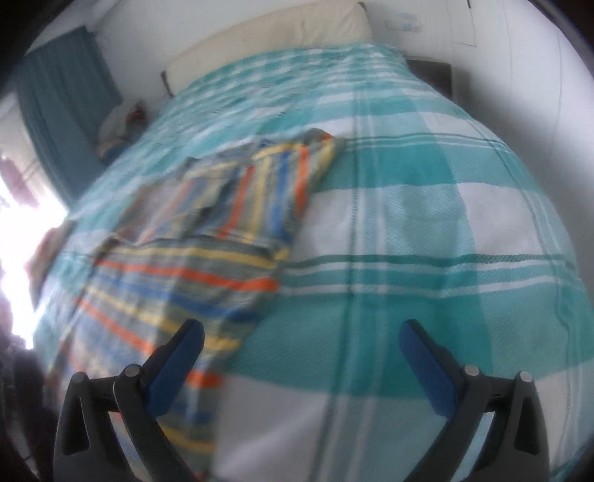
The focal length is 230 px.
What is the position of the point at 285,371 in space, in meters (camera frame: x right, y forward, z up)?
(-0.009, 0.125, -0.071)

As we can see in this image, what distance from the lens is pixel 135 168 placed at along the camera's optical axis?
0.602 m

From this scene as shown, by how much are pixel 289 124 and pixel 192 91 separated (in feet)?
4.929

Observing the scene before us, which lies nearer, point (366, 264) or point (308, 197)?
point (366, 264)

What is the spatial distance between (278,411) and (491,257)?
0.574 feet

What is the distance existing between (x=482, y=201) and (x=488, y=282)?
0.078m

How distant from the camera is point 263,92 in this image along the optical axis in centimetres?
76.2

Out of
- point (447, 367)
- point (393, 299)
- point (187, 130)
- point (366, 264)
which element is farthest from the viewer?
point (187, 130)

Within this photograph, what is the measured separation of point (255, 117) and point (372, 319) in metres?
0.470

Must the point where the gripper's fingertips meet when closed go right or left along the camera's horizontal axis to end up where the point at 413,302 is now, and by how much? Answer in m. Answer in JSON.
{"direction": "right", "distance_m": 0.068}

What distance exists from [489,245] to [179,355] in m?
0.200

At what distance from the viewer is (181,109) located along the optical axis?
116.8cm

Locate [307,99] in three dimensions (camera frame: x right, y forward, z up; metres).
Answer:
(0.015, 0.428, 0.349)

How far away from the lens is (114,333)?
0.175m

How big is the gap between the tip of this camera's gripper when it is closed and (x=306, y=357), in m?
0.026

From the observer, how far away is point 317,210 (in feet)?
0.659

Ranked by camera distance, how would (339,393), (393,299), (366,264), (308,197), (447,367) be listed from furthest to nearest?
1. (308,197)
2. (366,264)
3. (393,299)
4. (339,393)
5. (447,367)

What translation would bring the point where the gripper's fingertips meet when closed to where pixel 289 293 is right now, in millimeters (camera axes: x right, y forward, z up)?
(-9, 28, 10)

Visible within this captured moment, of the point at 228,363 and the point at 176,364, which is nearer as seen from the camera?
the point at 176,364

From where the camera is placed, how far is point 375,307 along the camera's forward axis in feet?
0.433

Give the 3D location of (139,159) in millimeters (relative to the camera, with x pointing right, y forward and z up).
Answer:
(-632, 677, 372)

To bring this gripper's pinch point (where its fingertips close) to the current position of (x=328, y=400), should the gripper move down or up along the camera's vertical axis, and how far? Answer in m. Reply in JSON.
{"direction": "down", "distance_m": 0.045}

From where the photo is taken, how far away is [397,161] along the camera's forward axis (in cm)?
20.3

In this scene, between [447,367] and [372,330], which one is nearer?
[447,367]

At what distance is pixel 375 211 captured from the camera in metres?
0.178

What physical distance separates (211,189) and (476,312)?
1.011ft

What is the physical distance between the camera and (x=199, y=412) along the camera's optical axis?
0.385 feet
